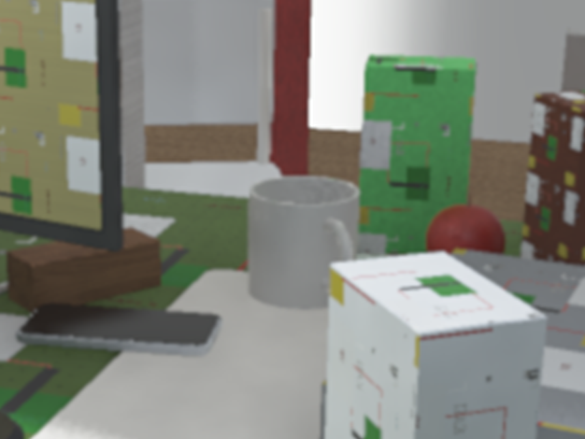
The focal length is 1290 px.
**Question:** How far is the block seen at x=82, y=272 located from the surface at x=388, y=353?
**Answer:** 49.5 cm

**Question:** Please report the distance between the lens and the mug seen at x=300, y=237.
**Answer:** 99.9 cm

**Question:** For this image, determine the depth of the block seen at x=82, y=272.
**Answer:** 101.6 cm

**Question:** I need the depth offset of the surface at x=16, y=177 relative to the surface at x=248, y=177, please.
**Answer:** -220.6 cm

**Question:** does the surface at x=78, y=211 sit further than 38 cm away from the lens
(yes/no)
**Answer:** yes

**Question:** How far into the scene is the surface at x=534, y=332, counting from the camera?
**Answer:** 55.7 cm

